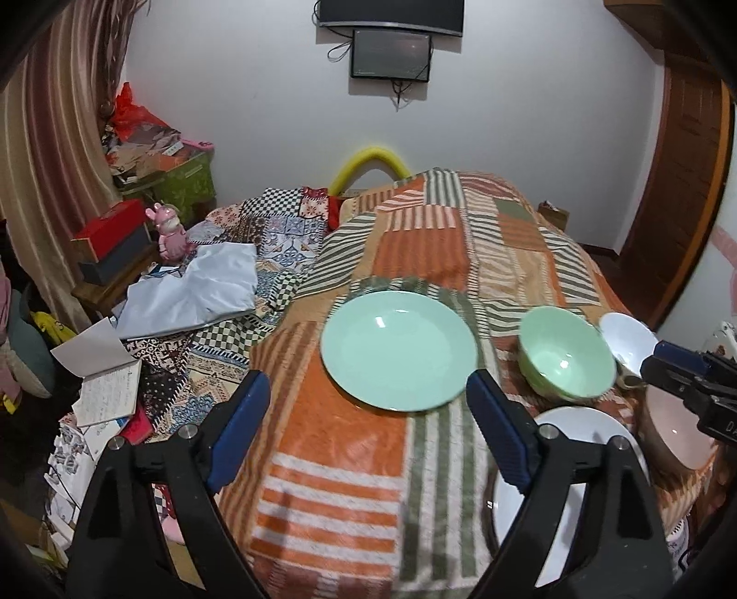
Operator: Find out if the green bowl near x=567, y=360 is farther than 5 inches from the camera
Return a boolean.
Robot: True
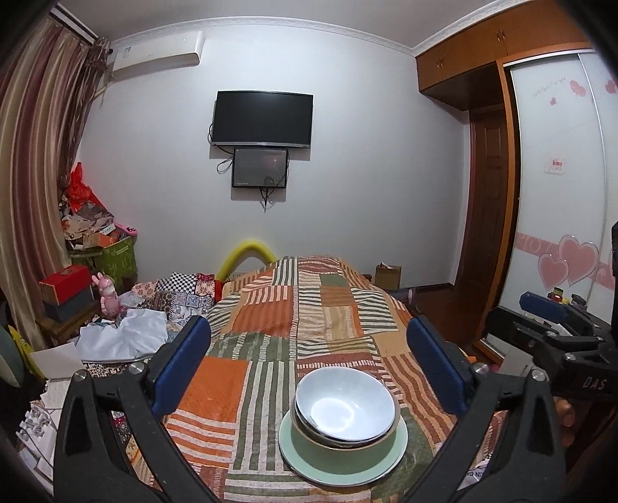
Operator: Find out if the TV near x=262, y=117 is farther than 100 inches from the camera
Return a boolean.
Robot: False
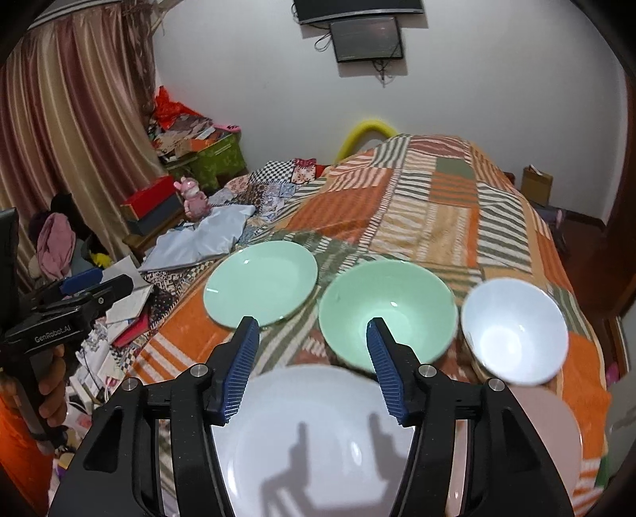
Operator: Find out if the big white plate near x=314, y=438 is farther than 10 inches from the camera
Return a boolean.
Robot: False
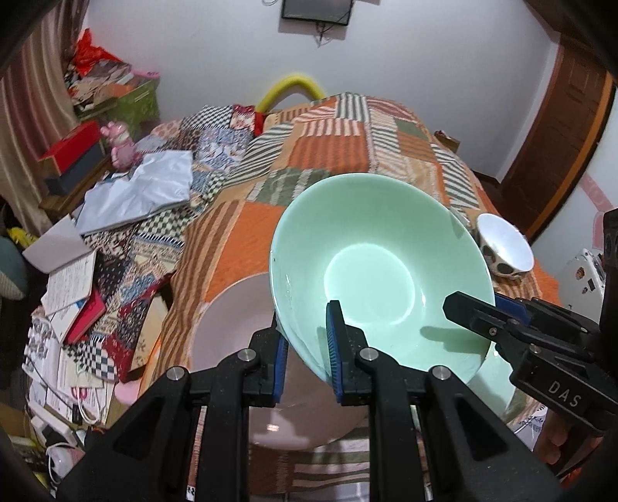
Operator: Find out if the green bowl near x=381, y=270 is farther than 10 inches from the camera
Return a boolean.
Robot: False
